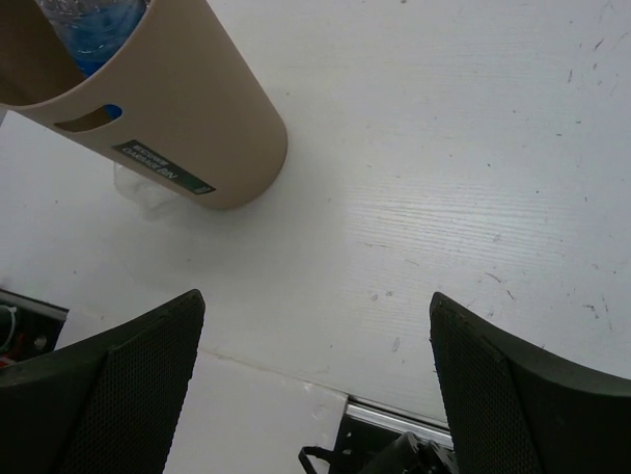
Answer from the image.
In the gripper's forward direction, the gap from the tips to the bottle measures 20.1cm.
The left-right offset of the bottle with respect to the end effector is 15.3cm left.
